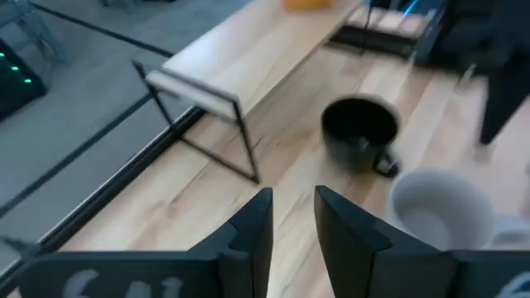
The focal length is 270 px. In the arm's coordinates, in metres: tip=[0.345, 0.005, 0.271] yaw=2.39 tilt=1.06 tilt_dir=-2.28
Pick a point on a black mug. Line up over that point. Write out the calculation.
Black mug: at (359, 121)
Going straight down, the gripper lands: below the picture
Offset right in the picture ≈ 0.126 m
Offset up in the picture ≈ 0.270 m
Picture right, in the arm's axes = (cos(yaw), sin(yaw)) = (cos(2.39), sin(2.39)) = (-0.731, 0.683)
Picture up, in the arm's axes = (-sin(yaw), cos(yaw)) = (-0.683, -0.731)
Move = offset right × picture right + offset up × picture up = 0.126 × (-0.731, 0.683) + 0.270 × (-0.683, -0.731) = (-0.277, -0.111) m
Target = tip + move = (0.345, 0.005) + (-0.277, -0.111) = (0.068, -0.106) m
Length of the move = √((-0.277)² + (-0.111)²) = 0.298 m
Lined up before moving (within 0.02 m)? 0.298 ≥ 0.02, so no
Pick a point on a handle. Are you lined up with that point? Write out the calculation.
Handle: at (391, 170)
Going straight down, the gripper lands: below the picture
Offset right in the picture ≈ 0.147 m
Offset up in the picture ≈ 0.166 m
Picture right, in the arm's axes = (cos(yaw), sin(yaw)) = (cos(2.39), sin(2.39)) = (-0.731, 0.683)
Picture up, in the arm's axes = (-sin(yaw), cos(yaw)) = (-0.683, -0.731)
Move = offset right × picture right + offset up × picture up = 0.147 × (-0.731, 0.683) + 0.166 × (-0.683, -0.731) = (-0.221, -0.021) m
Target = tip + move = (0.345, 0.005) + (-0.221, -0.021) = (0.124, -0.016) m
Length of the move = √((-0.221)² + (-0.021)²) = 0.222 m
Lined up (within 0.02 m)? 0.222 ≥ 0.02, so no
